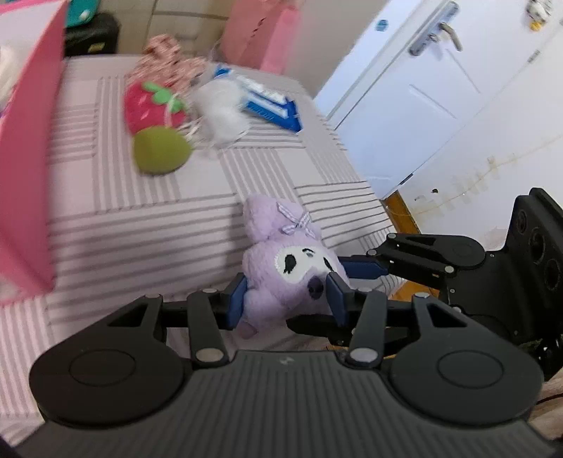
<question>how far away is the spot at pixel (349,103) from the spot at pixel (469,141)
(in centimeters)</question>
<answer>89.5cm</answer>
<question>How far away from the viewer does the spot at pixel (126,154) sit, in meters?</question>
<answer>0.201m</answer>
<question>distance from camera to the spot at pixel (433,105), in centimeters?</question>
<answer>83.4cm</answer>
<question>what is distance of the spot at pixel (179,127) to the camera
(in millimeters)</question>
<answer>243mm</answer>
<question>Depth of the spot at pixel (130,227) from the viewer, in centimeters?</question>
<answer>17.4cm</answer>
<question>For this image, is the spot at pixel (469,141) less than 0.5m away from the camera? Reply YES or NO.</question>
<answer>NO</answer>
